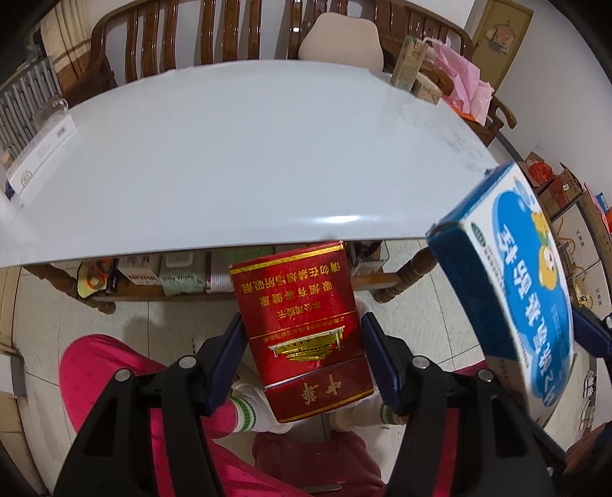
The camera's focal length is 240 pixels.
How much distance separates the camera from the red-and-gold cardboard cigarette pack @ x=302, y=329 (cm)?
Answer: About 10.7 cm
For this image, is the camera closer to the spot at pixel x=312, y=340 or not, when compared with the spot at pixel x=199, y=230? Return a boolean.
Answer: True
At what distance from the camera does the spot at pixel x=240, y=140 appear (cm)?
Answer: About 23.3 cm
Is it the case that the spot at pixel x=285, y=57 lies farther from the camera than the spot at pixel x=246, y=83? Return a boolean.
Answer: True
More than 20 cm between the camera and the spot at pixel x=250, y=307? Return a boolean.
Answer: False
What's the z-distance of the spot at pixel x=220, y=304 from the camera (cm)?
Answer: About 65.7 cm
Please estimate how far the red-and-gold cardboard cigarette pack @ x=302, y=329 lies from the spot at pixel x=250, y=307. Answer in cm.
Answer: About 2.6 cm
